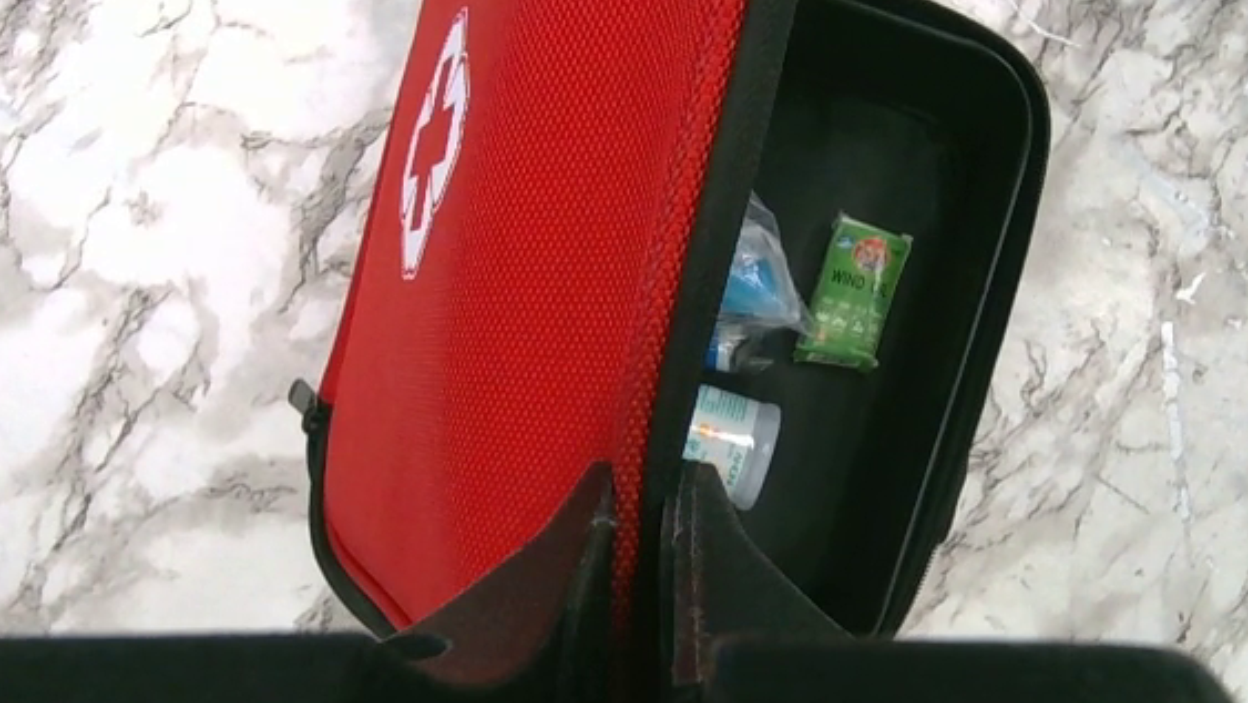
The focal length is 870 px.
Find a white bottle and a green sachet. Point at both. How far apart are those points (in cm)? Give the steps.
White bottle: pixel (734, 444), depth: about 34.4 cm
Green sachet: pixel (854, 289), depth: about 36.7 cm
Difference in the image plane: about 8.2 cm
Depth difference = 36.7 - 34.4 = 2.3 cm
Distance = sqrt(difference in the image plane^2 + depth difference^2) = sqrt(8.2^2 + 2.3^2) = 8.5 cm
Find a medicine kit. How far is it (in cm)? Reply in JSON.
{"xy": [553, 165], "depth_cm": 15.1}
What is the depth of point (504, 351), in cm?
15.7
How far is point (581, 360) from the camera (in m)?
0.141
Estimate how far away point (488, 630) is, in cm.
7.9
